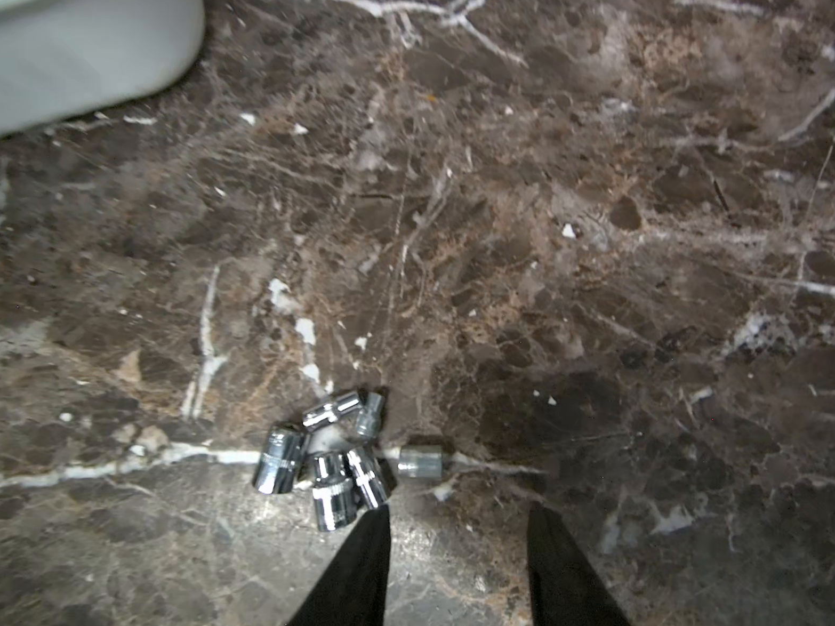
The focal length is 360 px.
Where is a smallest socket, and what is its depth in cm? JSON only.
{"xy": [422, 459], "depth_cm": 15.9}
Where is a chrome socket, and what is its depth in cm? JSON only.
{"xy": [283, 452], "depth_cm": 15.5}
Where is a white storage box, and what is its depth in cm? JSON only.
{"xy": [51, 54], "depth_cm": 15.3}
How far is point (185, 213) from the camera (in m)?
0.186
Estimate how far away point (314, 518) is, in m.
0.167
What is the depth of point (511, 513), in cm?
16.5
